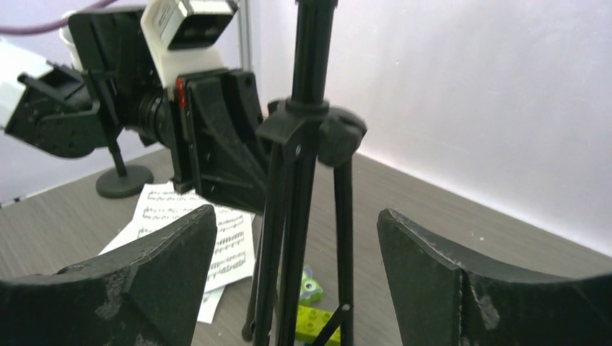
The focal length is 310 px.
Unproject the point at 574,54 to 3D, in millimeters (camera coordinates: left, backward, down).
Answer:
(-422, -479, -190)

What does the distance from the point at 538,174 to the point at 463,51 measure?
26.8 centimetres

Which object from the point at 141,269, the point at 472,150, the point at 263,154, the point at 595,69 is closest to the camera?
the point at 141,269

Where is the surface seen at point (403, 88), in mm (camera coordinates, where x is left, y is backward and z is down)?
(-222, -682, -194)

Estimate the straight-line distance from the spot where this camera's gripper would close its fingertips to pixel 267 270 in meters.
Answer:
0.074

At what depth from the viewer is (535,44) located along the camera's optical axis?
50.5 cm

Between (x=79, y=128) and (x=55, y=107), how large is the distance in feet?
0.078

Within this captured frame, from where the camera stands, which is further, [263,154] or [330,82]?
[330,82]

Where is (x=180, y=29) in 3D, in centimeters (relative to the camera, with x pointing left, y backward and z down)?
(8.2, -20.7, -9.9)

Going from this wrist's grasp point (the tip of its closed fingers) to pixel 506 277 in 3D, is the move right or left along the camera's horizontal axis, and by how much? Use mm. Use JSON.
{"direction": "right", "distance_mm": 47}

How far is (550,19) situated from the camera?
482mm

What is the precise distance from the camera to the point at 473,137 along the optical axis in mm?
625

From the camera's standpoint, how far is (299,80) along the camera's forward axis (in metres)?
0.166

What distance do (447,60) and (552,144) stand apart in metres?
0.239

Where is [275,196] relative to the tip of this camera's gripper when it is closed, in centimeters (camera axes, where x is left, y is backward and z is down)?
(1.3, -3.3, -0.7)

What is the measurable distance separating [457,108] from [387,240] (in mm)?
586

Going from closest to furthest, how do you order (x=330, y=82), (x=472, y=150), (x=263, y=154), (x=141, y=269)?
(x=141, y=269) < (x=263, y=154) < (x=472, y=150) < (x=330, y=82)

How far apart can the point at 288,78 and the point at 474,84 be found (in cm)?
49.6

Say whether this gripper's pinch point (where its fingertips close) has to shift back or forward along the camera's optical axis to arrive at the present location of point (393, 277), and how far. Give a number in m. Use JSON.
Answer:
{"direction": "back", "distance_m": 0.026}

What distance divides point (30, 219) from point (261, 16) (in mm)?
725

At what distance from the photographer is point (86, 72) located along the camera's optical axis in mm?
261

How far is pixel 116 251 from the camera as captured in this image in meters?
0.091

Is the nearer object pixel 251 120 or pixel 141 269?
pixel 141 269

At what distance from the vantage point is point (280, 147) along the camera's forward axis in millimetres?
168

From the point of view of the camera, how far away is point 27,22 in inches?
22.19

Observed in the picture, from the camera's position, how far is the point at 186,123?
0.234m
